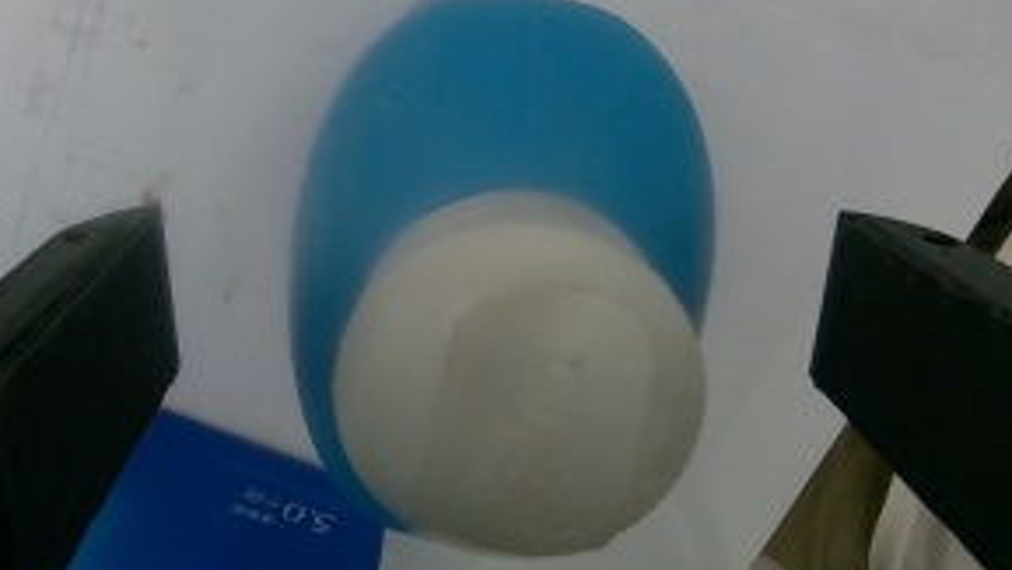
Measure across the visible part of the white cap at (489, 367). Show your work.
Actual size ≈ 3.1 cm
Opposite edges: (341, 343), (700, 403)
Size in pixels = √((700 - 341)² + (403 - 343)²) = 364 px
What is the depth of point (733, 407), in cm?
27.1
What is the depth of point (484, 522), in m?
0.063
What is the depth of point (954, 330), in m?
0.075
